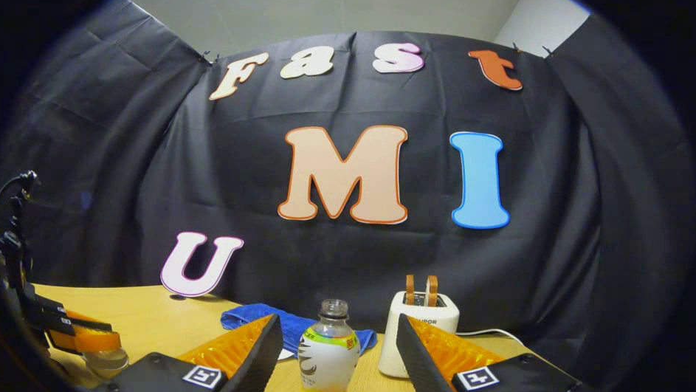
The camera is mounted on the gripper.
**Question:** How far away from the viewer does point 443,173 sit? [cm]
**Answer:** Point 443,173 sits about 62.5 cm away.

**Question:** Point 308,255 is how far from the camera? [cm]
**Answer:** Depth: 68.5 cm.

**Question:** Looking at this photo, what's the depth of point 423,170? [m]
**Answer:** Roughly 0.638 m from the viewpoint.

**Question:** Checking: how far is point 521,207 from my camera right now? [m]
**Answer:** Close to 0.541 m.

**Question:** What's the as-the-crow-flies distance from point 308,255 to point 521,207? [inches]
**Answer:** I get 26.0 in.

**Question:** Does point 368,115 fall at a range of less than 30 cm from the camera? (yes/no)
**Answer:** no

